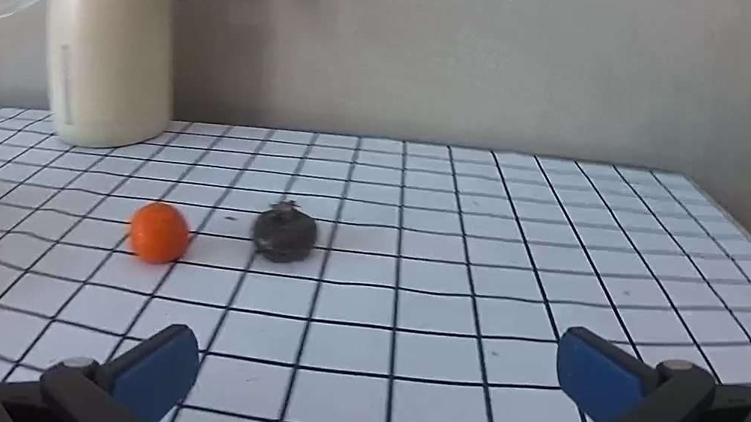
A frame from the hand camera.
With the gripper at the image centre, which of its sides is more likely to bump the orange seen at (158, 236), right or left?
left
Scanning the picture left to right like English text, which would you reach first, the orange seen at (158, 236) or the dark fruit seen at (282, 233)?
the orange
